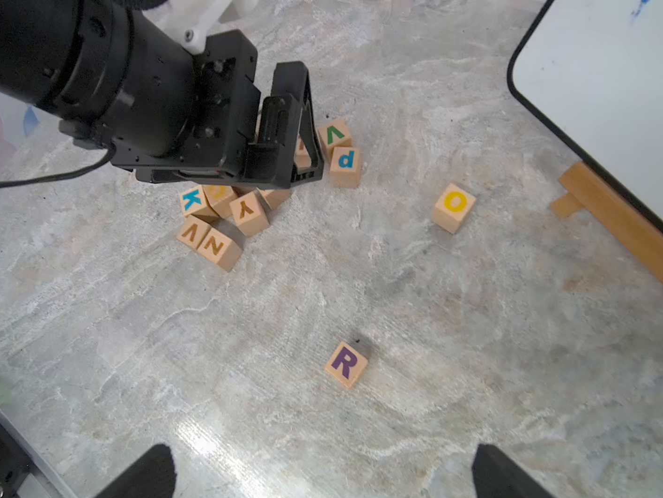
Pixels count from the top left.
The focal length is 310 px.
up/down move to align with the wooden stand at (x=615, y=212) (tool frame) (centimetres) ... up by 2.1
the wooden block at (x=347, y=364) left or right of hand ... right
the wooden stand at (x=615, y=212) horizontal side vs hand ... right
distance camera to the wooden block at (x=347, y=364) (centimetres) ... 28.2
lateral correction for the light-wood letter block at (x=219, y=249) ... left
